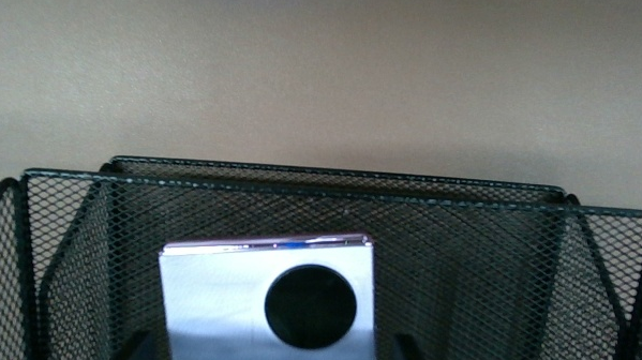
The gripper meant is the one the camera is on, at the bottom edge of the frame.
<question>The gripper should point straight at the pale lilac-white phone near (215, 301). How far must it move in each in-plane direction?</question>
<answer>1.8 cm to the left, 2.8 cm up.</answer>
